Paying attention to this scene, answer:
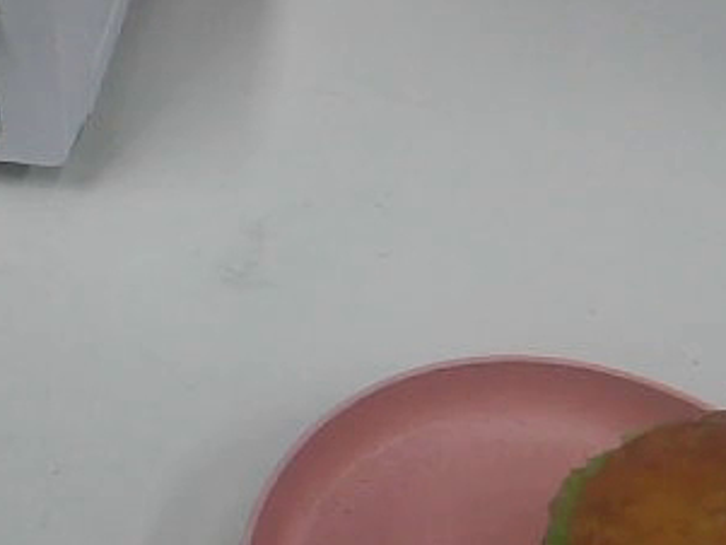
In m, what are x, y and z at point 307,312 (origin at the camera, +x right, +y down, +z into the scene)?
(-0.022, 0.016, 0.491)

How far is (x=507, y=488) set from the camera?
427 mm

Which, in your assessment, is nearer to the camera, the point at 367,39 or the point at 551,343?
the point at 551,343

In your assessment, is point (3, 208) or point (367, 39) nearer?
point (3, 208)

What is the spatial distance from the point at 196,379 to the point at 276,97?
7.29 inches

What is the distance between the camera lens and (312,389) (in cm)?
46.2

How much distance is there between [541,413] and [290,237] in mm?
138

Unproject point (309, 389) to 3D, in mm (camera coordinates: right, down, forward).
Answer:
(-20, 45, 461)

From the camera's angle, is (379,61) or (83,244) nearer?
(83,244)

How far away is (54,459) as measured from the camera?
42.5 centimetres

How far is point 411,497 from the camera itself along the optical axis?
418mm

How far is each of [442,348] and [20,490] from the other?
0.174 meters

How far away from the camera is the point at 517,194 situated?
1.826 ft

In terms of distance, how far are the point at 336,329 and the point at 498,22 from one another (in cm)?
24.0

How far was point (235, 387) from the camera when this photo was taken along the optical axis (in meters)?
0.459

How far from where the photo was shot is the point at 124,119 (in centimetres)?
57.1

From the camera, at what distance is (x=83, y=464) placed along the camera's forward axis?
42.5 cm

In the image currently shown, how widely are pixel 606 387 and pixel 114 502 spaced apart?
0.592 feet

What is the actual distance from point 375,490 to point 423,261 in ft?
0.432

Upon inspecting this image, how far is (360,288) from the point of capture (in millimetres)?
505

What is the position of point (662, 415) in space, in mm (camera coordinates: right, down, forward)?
(104, 51, 444)
